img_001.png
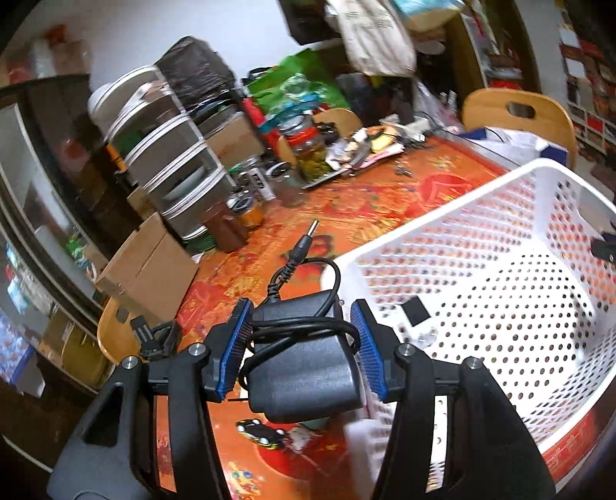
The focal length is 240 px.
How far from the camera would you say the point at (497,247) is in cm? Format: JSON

{"estimate_cm": 22.3}

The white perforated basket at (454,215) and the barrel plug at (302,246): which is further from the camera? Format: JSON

{"estimate": "white perforated basket"}

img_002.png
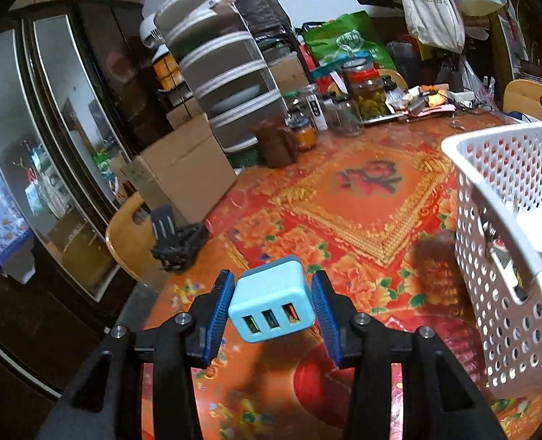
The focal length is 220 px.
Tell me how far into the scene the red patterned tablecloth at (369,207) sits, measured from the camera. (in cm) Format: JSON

{"estimate_cm": 30.7}

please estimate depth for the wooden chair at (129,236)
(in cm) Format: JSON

{"estimate_cm": 53.2}

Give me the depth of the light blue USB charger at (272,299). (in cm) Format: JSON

{"estimate_cm": 9.5}

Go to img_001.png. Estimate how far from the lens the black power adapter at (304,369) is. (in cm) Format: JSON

{"estimate_cm": 9.2}

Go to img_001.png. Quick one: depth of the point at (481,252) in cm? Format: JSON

{"estimate_cm": 22.6}

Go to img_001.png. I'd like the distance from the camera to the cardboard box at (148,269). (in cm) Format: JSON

{"estimate_cm": 47.4}

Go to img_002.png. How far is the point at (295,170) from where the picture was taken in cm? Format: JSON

{"estimate_cm": 50.3}

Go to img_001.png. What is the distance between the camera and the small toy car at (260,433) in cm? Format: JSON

{"estimate_cm": 20.1}

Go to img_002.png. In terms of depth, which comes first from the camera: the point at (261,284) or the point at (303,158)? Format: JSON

{"estimate": "point at (261,284)"}

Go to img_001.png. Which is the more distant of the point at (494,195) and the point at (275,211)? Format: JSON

{"estimate": "point at (275,211)"}

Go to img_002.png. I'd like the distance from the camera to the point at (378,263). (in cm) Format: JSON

{"estimate_cm": 23.1}

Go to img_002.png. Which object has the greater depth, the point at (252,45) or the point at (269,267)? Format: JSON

{"estimate": "point at (252,45)"}

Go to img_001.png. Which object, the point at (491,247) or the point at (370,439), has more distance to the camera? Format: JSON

{"estimate": "point at (491,247)"}

